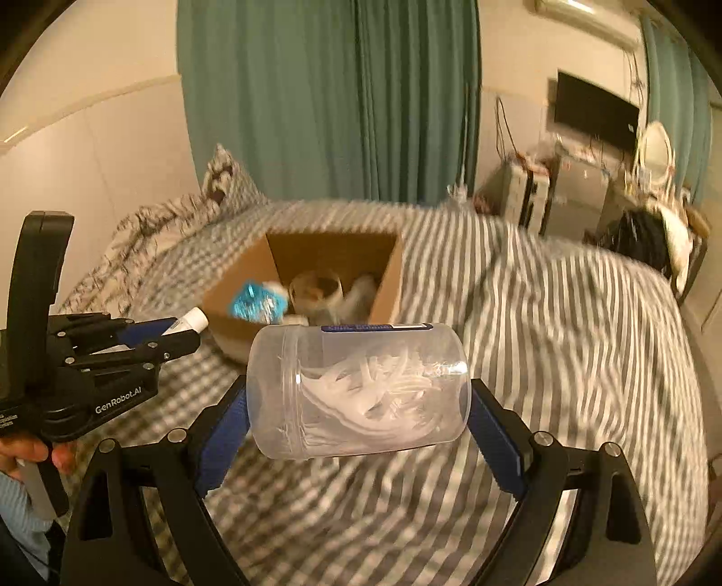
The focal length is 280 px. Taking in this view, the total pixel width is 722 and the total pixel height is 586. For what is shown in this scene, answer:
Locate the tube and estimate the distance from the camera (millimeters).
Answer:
(187, 322), 187 millimeters

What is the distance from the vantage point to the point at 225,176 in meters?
0.570

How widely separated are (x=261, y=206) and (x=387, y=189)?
171.5 cm

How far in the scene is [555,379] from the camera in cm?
21.6

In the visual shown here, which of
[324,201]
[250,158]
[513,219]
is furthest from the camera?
[513,219]

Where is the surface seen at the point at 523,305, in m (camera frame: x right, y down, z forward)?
(0.240, 0.005, 0.361)

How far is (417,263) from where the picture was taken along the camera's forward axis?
1.520ft

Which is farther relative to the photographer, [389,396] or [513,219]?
[513,219]

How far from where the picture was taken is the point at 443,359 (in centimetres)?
10.3

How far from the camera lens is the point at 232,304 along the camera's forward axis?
0.354m

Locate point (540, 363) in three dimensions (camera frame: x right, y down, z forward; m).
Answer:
(0.204, 0.069, 0.263)

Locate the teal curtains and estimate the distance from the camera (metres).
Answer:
[325, 99], 1.365 metres

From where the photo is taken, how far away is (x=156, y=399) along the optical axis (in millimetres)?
242

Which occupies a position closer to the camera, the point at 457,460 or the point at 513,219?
the point at 457,460

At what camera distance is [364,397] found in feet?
0.309

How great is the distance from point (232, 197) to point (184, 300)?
345 mm

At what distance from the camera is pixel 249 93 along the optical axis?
0.866 meters

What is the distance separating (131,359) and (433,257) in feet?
1.473

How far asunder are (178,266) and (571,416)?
2.074ft

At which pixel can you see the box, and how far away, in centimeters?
[388, 275], 30.2 centimeters

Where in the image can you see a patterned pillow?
[221, 180]

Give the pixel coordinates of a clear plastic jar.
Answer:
(361, 390)
